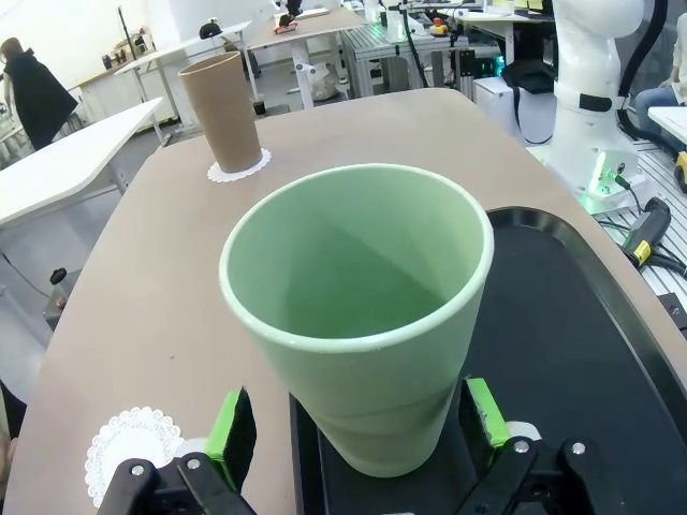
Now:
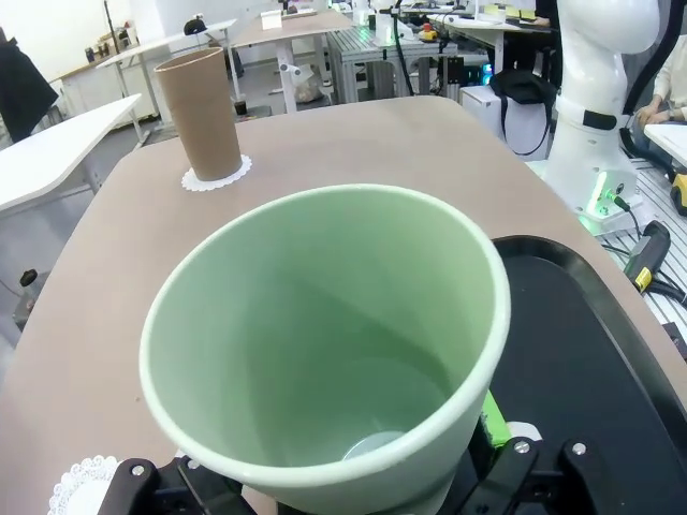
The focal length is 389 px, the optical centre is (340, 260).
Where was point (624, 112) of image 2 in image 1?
[619, 94]
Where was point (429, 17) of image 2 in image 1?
[440, 12]
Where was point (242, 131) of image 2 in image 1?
[261, 128]
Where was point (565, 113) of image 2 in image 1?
[562, 97]
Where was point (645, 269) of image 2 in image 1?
[644, 242]
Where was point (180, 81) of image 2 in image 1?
[203, 83]
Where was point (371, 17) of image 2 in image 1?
[383, 14]
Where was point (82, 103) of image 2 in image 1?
[102, 109]
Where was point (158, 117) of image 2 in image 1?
[178, 120]
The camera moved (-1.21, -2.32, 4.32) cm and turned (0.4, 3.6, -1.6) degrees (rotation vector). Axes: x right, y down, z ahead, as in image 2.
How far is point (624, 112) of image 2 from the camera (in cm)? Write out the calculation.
Match in image 1: (619, 94)
Lens distortion: too large to triangulate
Depth by eye ≈ 46.2 cm
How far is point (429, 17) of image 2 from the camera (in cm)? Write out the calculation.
Match in image 1: (440, 12)
Lens distortion: too large to triangulate
Depth by eye ≈ 186.0 cm
